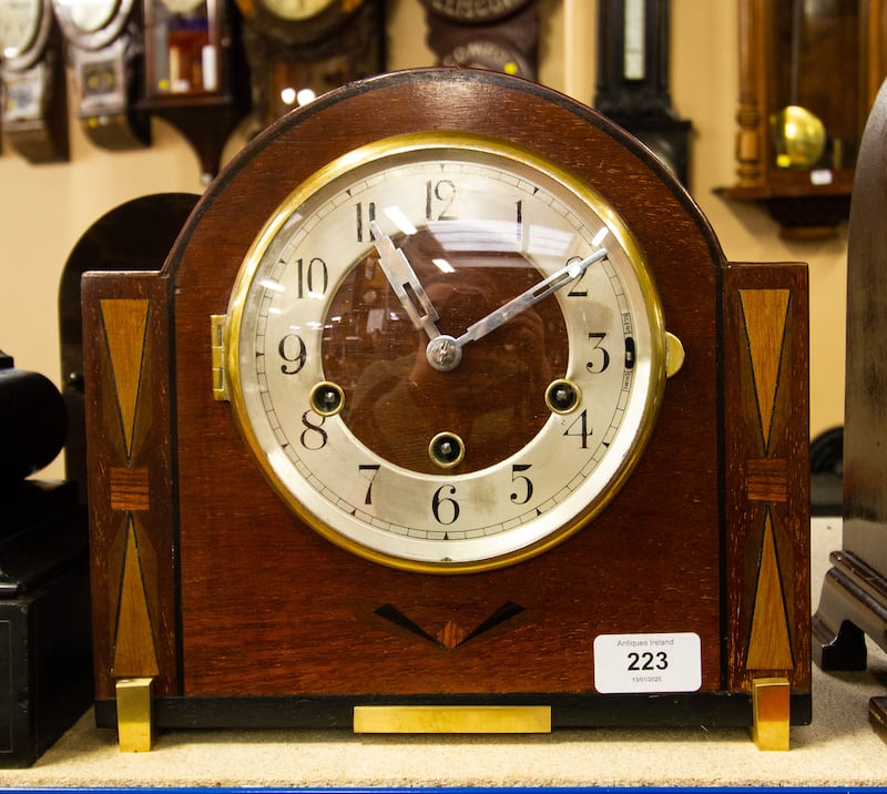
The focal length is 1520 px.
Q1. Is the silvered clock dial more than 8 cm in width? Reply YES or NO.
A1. YES

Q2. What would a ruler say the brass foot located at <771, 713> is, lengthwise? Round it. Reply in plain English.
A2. I make the brass foot located at <771, 713> about 3 cm.

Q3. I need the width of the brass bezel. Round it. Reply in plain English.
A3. Maybe 18 cm.

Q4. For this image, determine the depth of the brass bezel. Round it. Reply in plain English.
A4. The camera is 61 cm from the brass bezel.

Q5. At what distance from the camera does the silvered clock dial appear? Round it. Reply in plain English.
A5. It's about 61 cm away.

